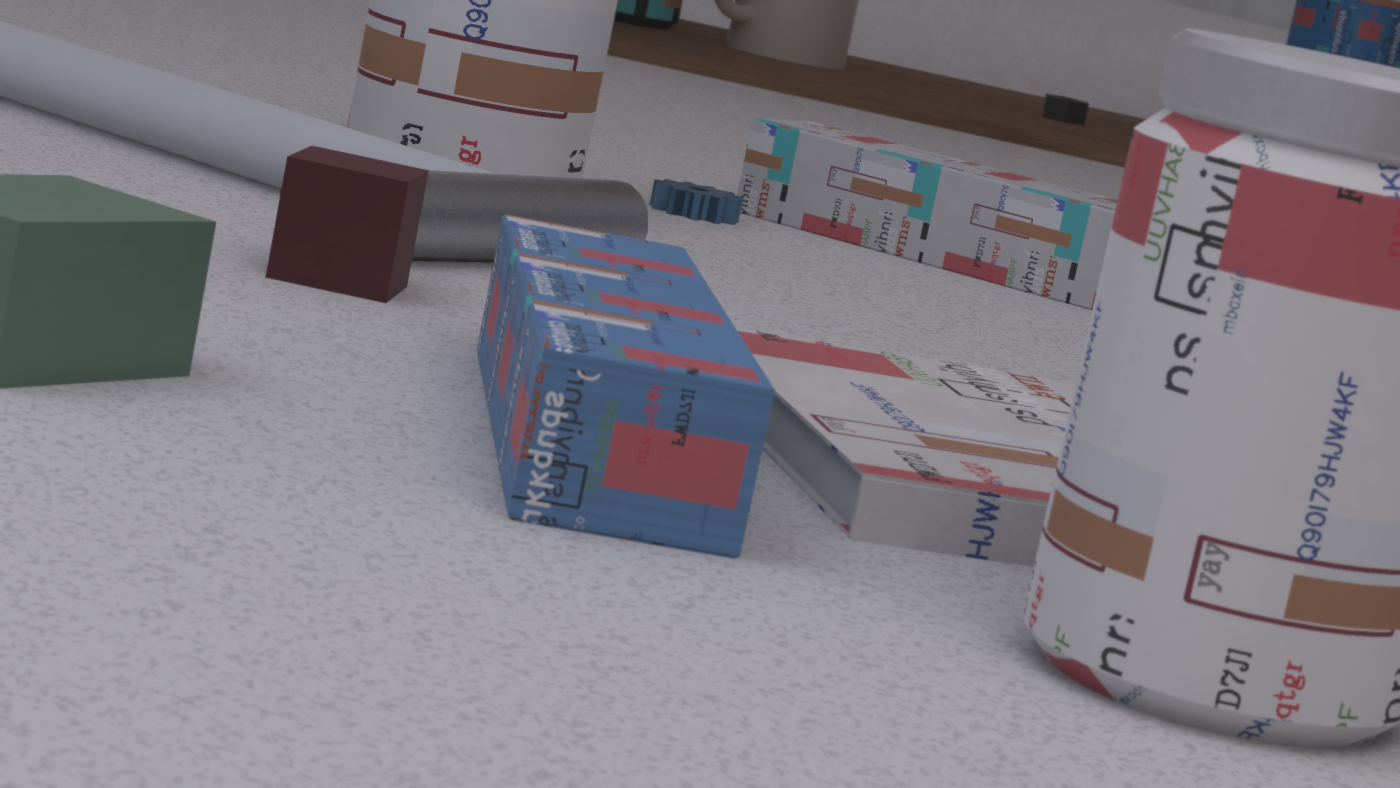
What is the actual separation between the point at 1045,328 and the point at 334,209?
30.6 cm

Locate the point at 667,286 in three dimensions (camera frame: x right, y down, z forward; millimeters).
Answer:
(-8, -25, 731)

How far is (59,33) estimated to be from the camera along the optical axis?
133.8 cm

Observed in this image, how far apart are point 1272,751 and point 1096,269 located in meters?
0.57

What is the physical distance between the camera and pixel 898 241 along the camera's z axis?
1.17 m

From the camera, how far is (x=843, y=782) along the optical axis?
1.639ft

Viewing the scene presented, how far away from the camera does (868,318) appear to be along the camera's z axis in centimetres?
100.0

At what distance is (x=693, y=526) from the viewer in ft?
2.08

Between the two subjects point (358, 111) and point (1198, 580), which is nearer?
point (1198, 580)

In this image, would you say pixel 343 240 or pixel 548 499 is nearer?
pixel 548 499

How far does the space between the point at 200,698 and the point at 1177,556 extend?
0.19m

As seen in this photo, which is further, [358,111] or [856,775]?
[358,111]

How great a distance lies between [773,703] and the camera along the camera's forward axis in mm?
537

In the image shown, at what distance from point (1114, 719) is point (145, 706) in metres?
0.19

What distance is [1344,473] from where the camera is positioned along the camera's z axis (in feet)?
1.85

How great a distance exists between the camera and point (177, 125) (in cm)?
102.7

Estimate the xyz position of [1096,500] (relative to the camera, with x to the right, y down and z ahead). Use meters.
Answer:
(0.074, 0.020, 0.583)
